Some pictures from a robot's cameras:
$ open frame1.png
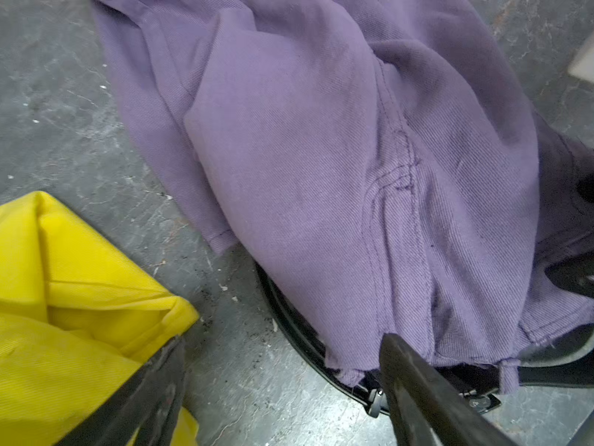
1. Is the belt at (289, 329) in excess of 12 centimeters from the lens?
yes
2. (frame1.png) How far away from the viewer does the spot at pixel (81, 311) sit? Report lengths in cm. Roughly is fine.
19
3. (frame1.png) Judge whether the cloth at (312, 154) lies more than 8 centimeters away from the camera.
yes
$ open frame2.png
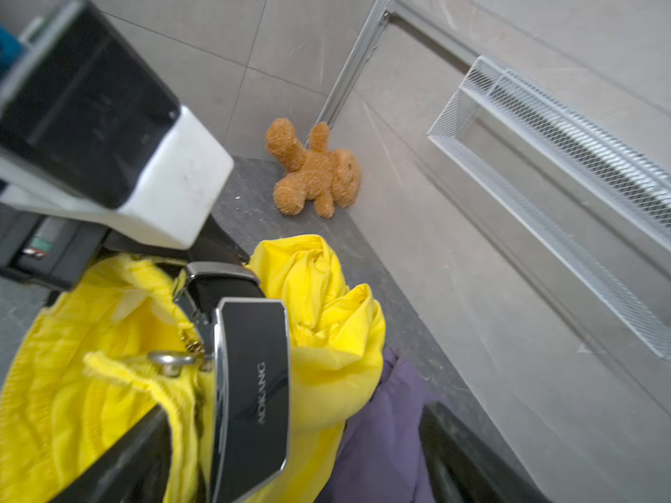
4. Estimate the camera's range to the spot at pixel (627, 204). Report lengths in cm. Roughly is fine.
45
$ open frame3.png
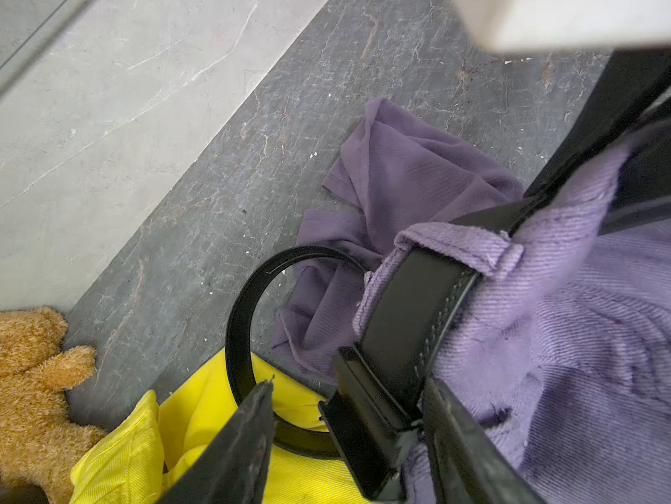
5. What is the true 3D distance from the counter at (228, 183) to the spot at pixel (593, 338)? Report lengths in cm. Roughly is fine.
47
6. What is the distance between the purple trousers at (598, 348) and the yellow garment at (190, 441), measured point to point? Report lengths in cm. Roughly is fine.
37
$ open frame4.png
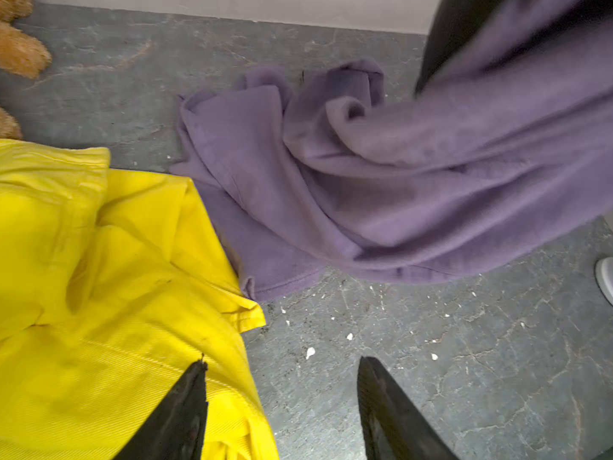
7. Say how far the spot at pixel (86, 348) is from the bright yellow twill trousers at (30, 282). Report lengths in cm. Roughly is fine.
6
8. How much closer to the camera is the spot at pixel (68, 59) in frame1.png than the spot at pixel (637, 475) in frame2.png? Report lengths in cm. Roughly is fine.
23
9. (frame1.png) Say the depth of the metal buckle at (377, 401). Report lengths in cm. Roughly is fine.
17
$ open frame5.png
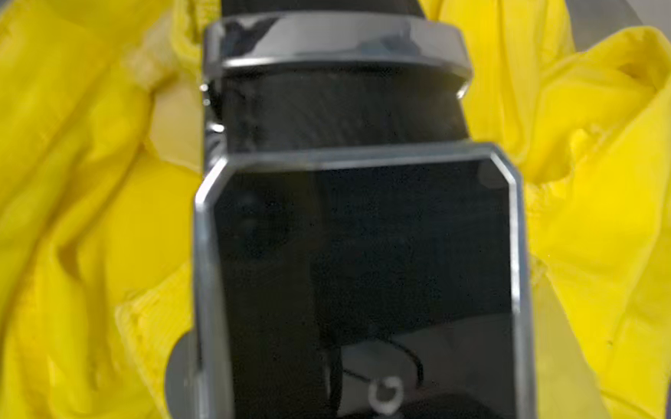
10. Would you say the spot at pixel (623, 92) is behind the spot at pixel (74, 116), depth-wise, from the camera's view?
yes
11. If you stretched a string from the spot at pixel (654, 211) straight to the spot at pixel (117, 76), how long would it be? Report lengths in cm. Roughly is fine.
26
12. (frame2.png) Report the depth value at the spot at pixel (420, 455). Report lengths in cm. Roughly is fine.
42
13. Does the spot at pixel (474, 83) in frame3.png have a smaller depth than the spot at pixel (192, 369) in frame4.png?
no
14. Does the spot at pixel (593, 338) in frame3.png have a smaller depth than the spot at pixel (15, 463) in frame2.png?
yes
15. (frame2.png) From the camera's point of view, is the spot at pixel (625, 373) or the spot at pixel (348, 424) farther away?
spot at pixel (625, 373)
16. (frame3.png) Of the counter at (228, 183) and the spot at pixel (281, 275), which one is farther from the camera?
counter at (228, 183)
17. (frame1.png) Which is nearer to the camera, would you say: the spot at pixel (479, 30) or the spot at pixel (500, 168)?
spot at pixel (500, 168)
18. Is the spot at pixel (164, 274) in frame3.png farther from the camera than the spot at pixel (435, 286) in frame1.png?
yes
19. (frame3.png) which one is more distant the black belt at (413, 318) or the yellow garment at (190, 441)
yellow garment
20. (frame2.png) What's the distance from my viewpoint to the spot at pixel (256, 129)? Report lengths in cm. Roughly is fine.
75
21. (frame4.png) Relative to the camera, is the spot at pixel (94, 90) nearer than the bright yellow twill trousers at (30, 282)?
no
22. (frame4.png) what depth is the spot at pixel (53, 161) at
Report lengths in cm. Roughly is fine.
24
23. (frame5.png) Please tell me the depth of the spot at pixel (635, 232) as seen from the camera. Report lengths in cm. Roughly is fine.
25
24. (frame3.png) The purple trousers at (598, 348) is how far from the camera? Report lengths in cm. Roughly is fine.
10
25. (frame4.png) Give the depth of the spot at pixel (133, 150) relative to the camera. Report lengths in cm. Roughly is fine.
34
